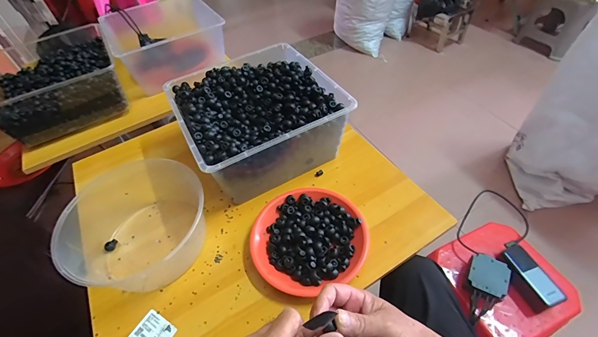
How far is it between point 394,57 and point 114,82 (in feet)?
4.610

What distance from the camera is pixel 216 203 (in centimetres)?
59.8

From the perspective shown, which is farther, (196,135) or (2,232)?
(2,232)

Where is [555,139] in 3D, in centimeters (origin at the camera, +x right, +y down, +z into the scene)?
(81.0, -9.3, 95.2)

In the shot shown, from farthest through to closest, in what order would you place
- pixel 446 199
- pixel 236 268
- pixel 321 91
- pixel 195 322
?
pixel 446 199 > pixel 321 91 > pixel 236 268 > pixel 195 322

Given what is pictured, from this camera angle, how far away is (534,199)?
1053 millimetres

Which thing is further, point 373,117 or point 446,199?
point 373,117

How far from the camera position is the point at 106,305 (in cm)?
48.8

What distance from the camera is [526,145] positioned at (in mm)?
1082

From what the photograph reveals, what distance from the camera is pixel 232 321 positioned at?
461 mm

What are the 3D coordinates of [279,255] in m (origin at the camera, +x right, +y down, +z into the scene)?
(-0.032, 0.145, 0.502)

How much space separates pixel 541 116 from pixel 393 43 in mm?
951

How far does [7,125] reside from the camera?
66.4 cm

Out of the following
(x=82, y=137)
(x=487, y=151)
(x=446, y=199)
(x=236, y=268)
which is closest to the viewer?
(x=236, y=268)

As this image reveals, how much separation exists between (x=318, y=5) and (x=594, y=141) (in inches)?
68.89

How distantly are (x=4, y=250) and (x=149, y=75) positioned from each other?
20.56 inches

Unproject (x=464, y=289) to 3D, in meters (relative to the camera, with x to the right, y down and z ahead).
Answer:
(0.360, 0.261, 0.653)

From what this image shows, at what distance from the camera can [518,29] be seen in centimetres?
167.7

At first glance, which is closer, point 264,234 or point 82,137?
point 264,234

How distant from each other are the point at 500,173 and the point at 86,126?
4.397 feet

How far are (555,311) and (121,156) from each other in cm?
99.5

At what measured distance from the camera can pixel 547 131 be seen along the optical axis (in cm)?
98.9

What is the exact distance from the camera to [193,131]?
549 mm
